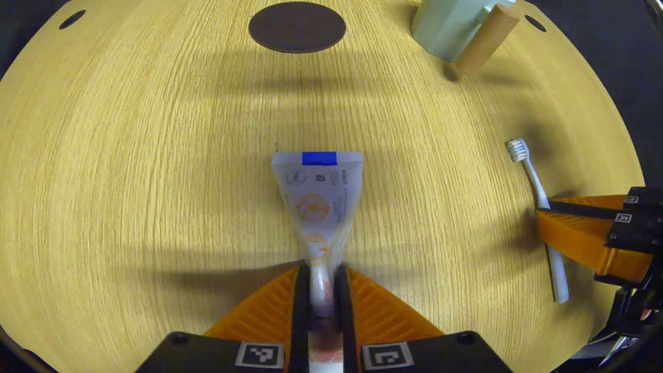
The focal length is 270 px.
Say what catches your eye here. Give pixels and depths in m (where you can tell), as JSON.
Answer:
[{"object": "cup", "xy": [459, 12]}, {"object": "wooden desktop", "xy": [138, 187], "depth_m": 0.147}, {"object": "dark round coaster", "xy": [297, 27]}, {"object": "white toothpaste tube", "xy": [319, 195]}]

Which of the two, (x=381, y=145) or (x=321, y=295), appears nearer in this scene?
(x=321, y=295)

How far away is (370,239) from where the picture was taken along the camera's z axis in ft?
0.528

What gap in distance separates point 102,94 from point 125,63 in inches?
1.64

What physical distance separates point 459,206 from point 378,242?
0.219ft

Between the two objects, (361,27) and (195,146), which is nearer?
(195,146)

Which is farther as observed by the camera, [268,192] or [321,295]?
[268,192]

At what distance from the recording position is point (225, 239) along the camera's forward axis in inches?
5.84

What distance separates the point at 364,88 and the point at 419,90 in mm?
47

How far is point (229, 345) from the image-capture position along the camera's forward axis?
0.064 m

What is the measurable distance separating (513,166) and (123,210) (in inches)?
11.97

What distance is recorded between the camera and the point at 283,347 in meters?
0.068

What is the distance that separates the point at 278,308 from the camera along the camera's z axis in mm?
98

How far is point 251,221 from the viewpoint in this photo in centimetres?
15.3

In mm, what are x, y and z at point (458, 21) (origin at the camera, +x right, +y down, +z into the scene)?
(110, -153, 164)

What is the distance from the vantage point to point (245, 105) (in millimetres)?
171

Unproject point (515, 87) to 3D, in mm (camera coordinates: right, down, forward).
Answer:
(203, -114, 220)

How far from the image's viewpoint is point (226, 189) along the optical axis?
0.156m
